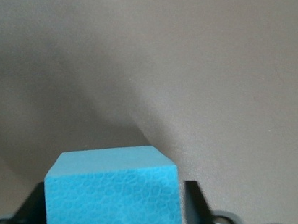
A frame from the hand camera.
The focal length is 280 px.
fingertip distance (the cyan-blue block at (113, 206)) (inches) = 1.6
